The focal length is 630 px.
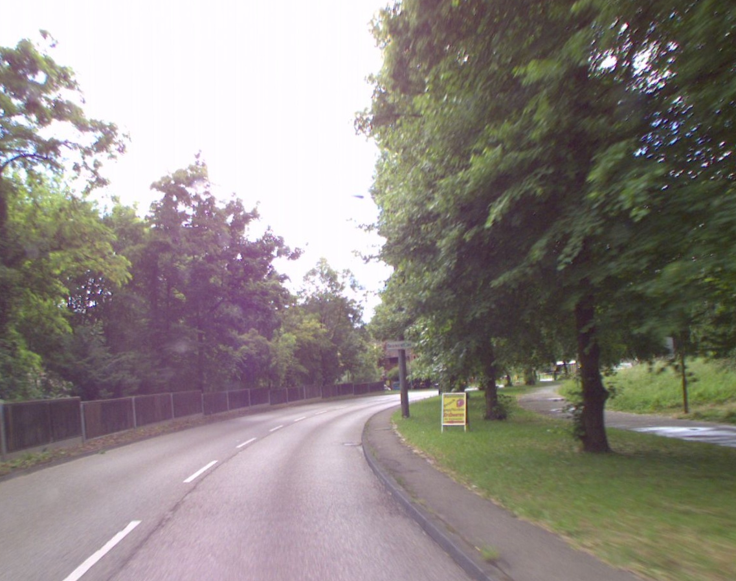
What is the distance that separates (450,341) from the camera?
11.7 metres

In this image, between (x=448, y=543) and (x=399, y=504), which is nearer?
(x=448, y=543)

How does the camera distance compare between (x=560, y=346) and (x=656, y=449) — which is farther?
(x=560, y=346)

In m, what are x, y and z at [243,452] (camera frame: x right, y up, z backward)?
(-3.01, -3.79, -14.36)

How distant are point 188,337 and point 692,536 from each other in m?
23.8

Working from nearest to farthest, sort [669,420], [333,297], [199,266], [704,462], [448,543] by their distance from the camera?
[448,543] < [704,462] < [669,420] < [199,266] < [333,297]

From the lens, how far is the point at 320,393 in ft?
163

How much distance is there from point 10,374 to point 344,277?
144 ft

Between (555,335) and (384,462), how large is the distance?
469cm

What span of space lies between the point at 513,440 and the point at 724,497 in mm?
6607

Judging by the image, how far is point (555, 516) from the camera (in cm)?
633

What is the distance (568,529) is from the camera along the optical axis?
5921 millimetres

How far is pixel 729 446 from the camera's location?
43.5 feet

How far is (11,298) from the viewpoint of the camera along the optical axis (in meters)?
14.5

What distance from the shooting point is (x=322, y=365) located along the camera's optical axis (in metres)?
53.3

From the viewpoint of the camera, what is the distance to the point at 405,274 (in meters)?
11.2

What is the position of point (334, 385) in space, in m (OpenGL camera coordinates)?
(-3.17, -7.98, -53.44)

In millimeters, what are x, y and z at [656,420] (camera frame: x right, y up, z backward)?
(8390, -3963, -20489)

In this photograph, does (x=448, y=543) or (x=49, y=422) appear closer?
(x=448, y=543)

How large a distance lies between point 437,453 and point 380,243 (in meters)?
4.11

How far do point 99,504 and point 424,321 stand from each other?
712 cm

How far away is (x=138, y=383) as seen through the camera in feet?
79.1

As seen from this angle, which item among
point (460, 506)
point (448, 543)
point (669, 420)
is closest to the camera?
point (448, 543)
